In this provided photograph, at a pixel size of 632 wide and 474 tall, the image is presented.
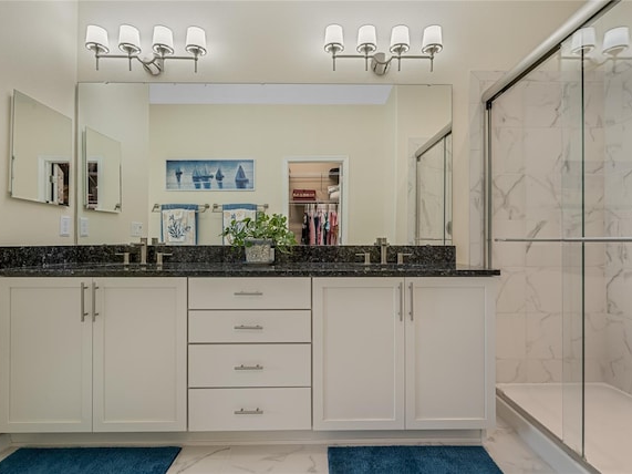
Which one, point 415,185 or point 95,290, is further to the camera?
point 415,185

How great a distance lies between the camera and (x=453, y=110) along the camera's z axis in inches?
99.6

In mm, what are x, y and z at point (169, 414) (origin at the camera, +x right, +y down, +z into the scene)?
(-669, 814, 1915)

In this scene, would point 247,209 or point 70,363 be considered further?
point 247,209

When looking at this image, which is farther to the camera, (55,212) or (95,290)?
(55,212)

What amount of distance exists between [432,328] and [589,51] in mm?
1384

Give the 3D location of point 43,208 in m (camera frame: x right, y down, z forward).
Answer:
(-1.44, -0.15, 2.21)

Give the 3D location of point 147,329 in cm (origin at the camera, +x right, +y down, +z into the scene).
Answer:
(-77, 42, 191)

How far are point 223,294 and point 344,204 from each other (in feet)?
3.04

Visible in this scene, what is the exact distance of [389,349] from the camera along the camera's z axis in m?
1.93

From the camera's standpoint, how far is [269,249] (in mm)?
2317

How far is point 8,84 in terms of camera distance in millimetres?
1971

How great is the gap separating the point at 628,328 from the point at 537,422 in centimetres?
79

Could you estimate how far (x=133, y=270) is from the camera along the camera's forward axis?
75.0 inches

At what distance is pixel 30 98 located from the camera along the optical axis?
2.11 metres

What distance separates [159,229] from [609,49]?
95.0 inches

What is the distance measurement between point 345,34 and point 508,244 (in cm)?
164

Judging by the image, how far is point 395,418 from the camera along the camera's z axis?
1930 mm

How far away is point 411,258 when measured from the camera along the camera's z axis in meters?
2.48

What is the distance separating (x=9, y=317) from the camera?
1.89 metres

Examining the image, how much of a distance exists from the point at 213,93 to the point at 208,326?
1.41 m
